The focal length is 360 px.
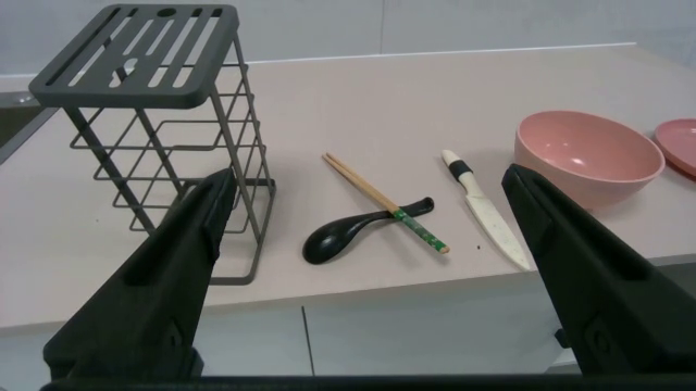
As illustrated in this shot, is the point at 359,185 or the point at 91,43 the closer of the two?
the point at 91,43

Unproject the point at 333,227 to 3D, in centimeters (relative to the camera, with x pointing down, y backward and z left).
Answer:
(2.8, -36.2, 1.3)

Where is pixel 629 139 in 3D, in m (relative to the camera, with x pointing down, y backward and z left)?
(-0.071, -0.418, -0.335)

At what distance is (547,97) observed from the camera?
2.111 feet

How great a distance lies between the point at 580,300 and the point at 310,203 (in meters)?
0.351

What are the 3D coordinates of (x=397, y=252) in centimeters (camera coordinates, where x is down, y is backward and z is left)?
(5.5, -37.0, -5.3)

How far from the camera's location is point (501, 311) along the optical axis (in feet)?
1.358

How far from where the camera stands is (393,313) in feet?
1.257

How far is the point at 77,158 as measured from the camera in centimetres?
49.7

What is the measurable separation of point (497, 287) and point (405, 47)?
59.9 centimetres

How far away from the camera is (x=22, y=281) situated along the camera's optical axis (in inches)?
13.71

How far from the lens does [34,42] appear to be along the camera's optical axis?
0.690 m

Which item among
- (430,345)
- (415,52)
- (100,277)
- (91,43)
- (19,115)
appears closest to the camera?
(91,43)

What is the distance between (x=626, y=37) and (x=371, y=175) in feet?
2.664

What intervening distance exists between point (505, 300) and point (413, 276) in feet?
0.416

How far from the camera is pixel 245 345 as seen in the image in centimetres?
40.1

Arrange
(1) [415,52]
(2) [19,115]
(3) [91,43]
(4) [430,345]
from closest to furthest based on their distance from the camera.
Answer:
(3) [91,43]
(4) [430,345]
(2) [19,115]
(1) [415,52]

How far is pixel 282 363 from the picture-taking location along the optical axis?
442 millimetres

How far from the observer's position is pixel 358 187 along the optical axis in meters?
0.446

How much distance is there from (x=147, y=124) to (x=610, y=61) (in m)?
0.926

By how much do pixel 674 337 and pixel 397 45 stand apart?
2.610 ft

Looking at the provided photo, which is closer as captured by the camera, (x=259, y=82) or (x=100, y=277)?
(x=100, y=277)

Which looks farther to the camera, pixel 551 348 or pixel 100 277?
pixel 551 348
